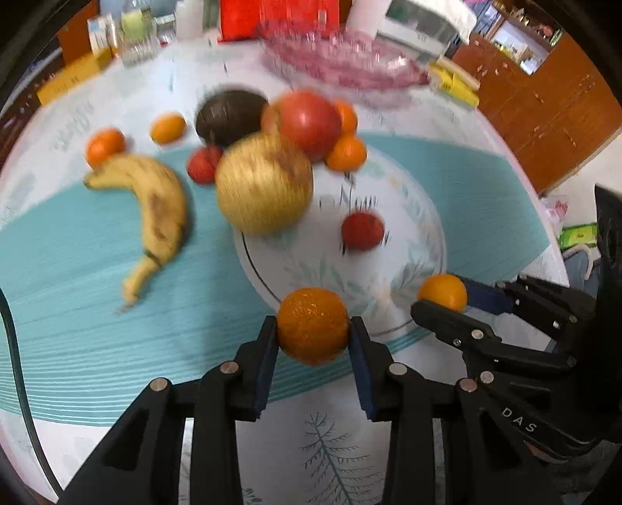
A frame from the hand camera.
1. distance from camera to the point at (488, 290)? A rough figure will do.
About 13 cm
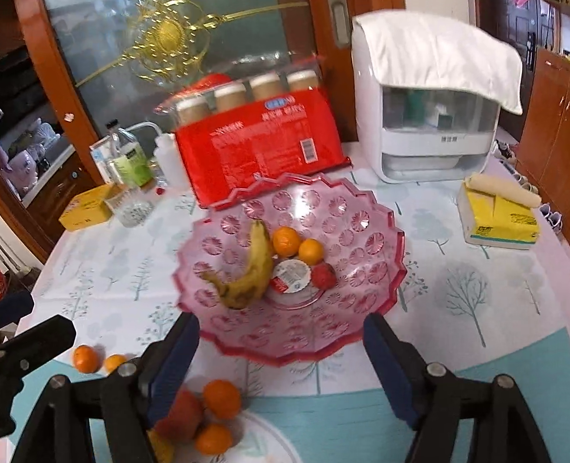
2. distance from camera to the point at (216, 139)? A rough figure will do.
About 41 cm
